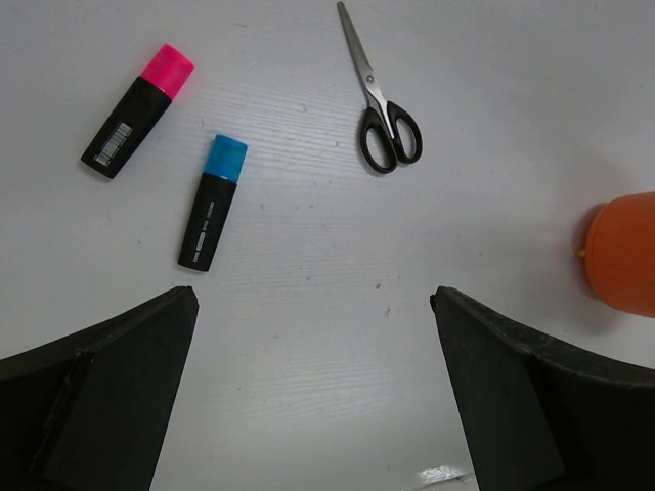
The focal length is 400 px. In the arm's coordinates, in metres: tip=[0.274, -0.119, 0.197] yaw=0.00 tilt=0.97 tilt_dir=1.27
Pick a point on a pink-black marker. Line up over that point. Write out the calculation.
Pink-black marker: at (156, 87)
Where the gripper would land: (231, 275)
Gap right in the picture ≈ -0.056 m
Gap up in the picture ≈ 0.136 m
Picture right, in the arm's axes = (cos(yaw), sin(yaw)) = (cos(0.00), sin(0.00)) = (1.000, 0.000)
Picture up, in the arm's axes = (-sin(yaw), cos(yaw)) = (0.000, 1.000)
Move = gap right × picture right + gap up × picture up = -0.056 × (1.000, 0.000) + 0.136 × (0.000, 1.000) = (-0.056, 0.136) m
Target = tip + move = (0.274, -0.119) + (-0.056, 0.136) = (0.218, 0.017) m
Length of the move = √((-0.056)² + 0.136²) = 0.147 m
Lined up to begin with (within 0.02 m)? 0.147 ≥ 0.02, so no
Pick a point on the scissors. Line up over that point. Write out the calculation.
Scissors: at (383, 115)
Where the gripper would land: (231, 275)
Gap right in the picture ≈ 0.137 m
Gap up in the picture ≈ 0.144 m
Picture right, in the arm's axes = (cos(yaw), sin(yaw)) = (cos(0.00), sin(0.00)) = (1.000, 0.000)
Picture up, in the arm's axes = (-sin(yaw), cos(yaw)) = (0.000, 1.000)
Move = gap right × picture right + gap up × picture up = 0.137 × (1.000, 0.000) + 0.144 × (0.000, 1.000) = (0.137, 0.144) m
Target = tip + move = (0.274, -0.119) + (0.137, 0.144) = (0.411, 0.025) m
Length of the move = √(0.137² + 0.144²) = 0.199 m
Lined up to begin with (within 0.02 m)? 0.199 ≥ 0.02, so no
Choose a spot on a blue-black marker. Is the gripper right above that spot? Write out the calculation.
Blue-black marker: at (219, 179)
Where the gripper would land: (231, 275)
Gap right in the picture ≈ -0.012 m
Gap up in the picture ≈ 0.073 m
Picture right, in the arm's axes = (cos(yaw), sin(yaw)) = (cos(0.00), sin(0.00)) = (1.000, 0.000)
Picture up, in the arm's axes = (-sin(yaw), cos(yaw)) = (0.000, 1.000)
Move = gap right × picture right + gap up × picture up = -0.012 × (1.000, 0.000) + 0.073 × (0.000, 1.000) = (-0.012, 0.073) m
Target = tip + move = (0.274, -0.119) + (-0.012, 0.073) = (0.262, -0.046) m
Length of the move = √((-0.012)² + 0.073²) = 0.074 m
Lined up (within 0.02 m)? 0.074 ≥ 0.02, so no
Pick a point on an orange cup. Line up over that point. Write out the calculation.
Orange cup: at (619, 246)
Where the gripper would land: (231, 275)
Gap right in the picture ≈ 0.408 m
Gap up in the picture ≈ 0.022 m
Picture right, in the arm's axes = (cos(yaw), sin(yaw)) = (cos(0.00), sin(0.00)) = (1.000, 0.000)
Picture up, in the arm's axes = (-sin(yaw), cos(yaw)) = (0.000, 1.000)
Move = gap right × picture right + gap up × picture up = 0.408 × (1.000, 0.000) + 0.022 × (0.000, 1.000) = (0.408, 0.022) m
Target = tip + move = (0.274, -0.119) + (0.408, 0.022) = (0.682, -0.097) m
Length of the move = √(0.408² + 0.022²) = 0.409 m
Lined up to begin with (within 0.02 m)? 0.409 ≥ 0.02, so no
